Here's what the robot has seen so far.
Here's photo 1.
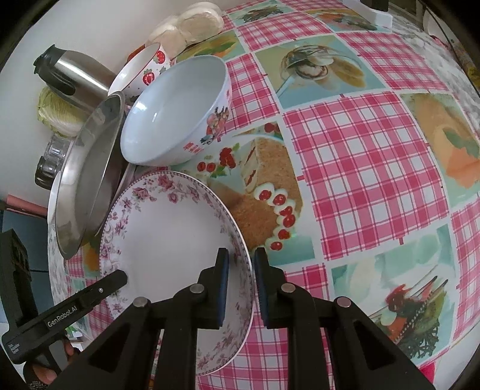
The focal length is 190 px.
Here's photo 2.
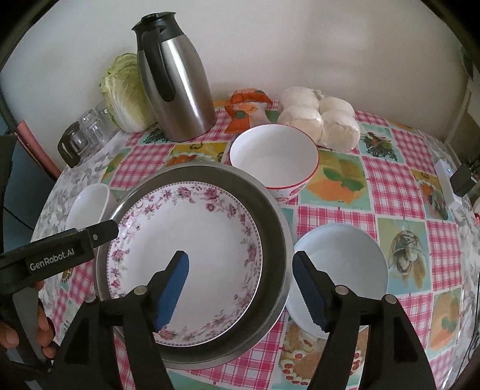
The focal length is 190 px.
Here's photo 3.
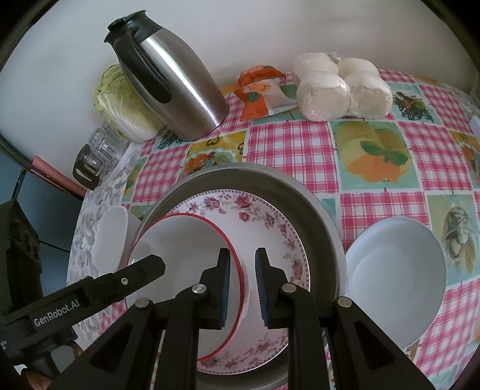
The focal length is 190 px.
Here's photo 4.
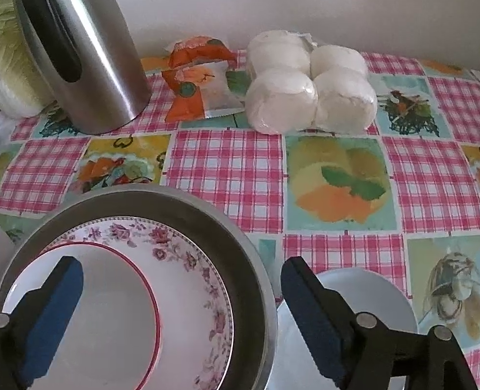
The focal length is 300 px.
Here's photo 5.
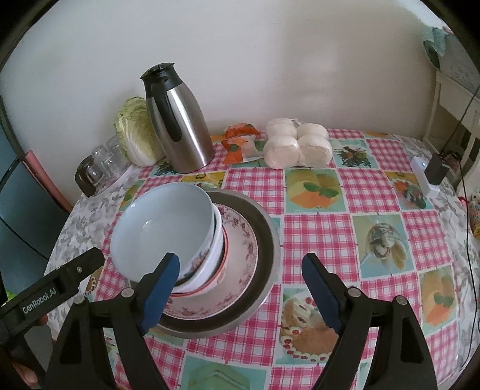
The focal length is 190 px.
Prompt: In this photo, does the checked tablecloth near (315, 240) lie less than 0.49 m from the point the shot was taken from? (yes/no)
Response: yes

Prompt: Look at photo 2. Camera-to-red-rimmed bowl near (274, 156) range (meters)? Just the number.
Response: 0.265

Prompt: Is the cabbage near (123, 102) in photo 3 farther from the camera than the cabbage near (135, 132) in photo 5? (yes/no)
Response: no

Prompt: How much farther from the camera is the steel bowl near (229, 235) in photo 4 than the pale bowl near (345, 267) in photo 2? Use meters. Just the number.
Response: 0.044

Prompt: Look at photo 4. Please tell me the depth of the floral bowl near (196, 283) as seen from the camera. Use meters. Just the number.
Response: 0.211

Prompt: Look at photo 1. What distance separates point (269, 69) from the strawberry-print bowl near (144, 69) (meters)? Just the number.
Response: 0.153

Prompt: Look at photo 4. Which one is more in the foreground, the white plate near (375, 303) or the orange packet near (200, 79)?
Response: white plate

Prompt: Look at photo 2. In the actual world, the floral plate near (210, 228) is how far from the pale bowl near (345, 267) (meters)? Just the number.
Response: 0.159

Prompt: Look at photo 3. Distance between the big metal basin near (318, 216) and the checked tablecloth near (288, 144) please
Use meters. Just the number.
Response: 0.138

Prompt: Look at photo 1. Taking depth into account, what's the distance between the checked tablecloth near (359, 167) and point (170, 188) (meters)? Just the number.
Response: 0.149

